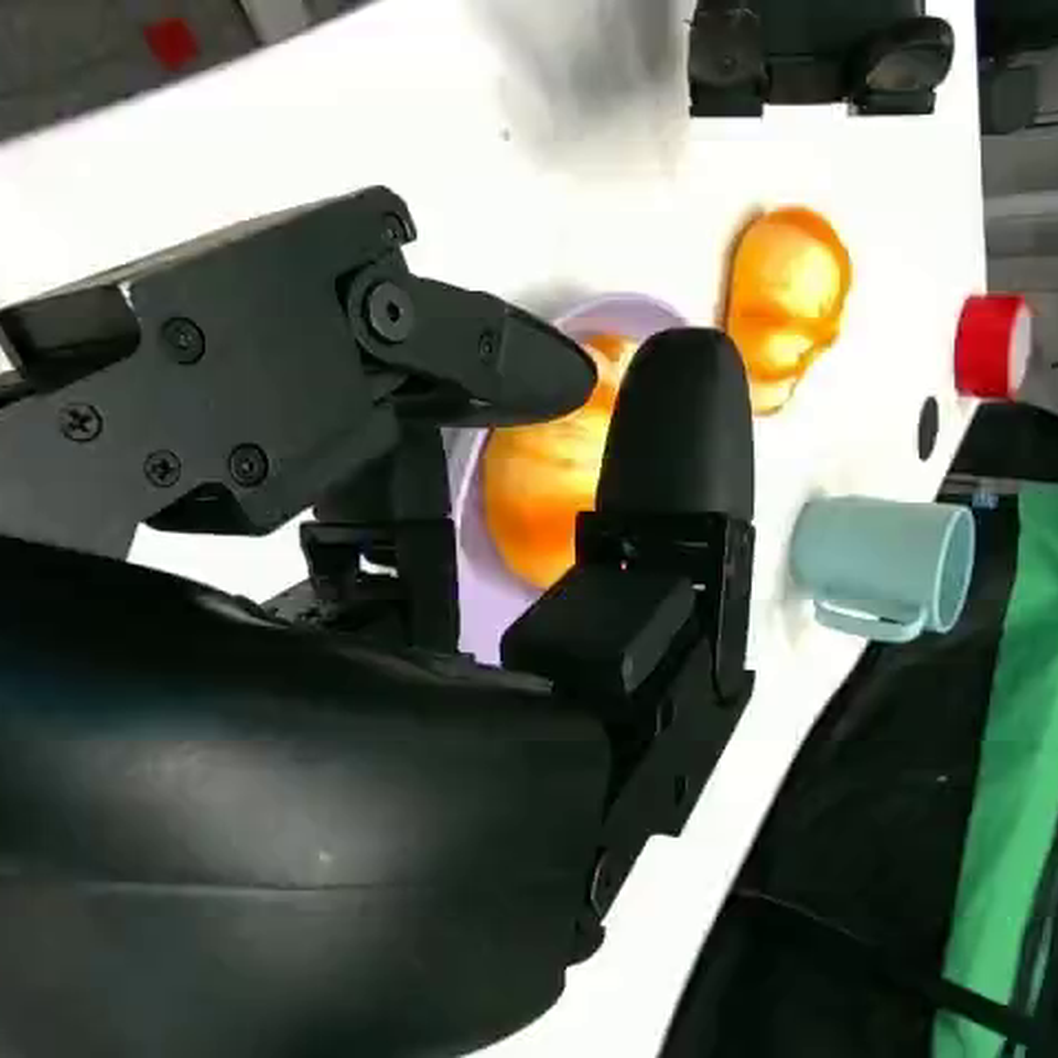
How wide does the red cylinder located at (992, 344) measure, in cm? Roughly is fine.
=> I'd say 7 centimetres.
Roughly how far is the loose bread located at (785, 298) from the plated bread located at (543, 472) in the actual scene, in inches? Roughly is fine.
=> My estimate is 8 inches.
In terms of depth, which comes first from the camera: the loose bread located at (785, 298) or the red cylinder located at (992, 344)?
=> The closer one is the loose bread.
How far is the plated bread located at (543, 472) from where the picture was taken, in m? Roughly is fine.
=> Roughly 0.29 metres from the viewpoint.
